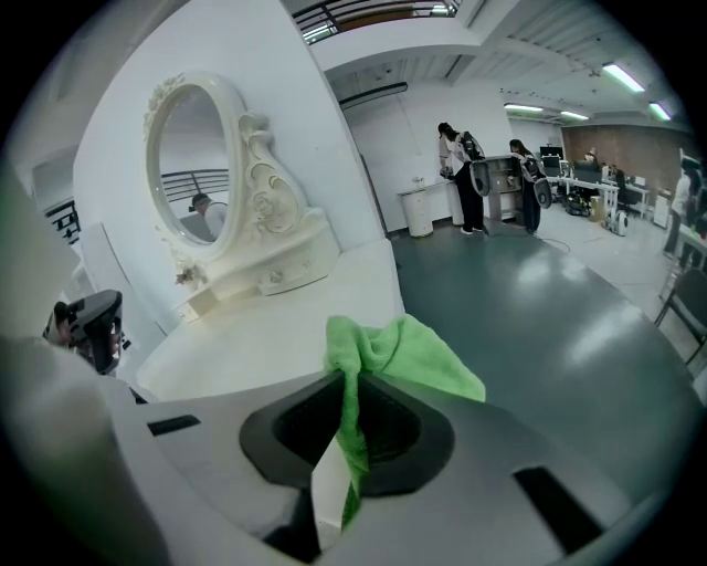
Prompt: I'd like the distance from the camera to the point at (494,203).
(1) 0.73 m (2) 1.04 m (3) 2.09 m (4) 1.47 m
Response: 3

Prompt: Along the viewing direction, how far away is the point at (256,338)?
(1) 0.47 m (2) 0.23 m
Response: 2

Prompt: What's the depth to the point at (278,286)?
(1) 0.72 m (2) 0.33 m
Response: 2

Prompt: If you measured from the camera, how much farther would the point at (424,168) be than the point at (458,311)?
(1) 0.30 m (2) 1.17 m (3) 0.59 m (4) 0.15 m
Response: 2

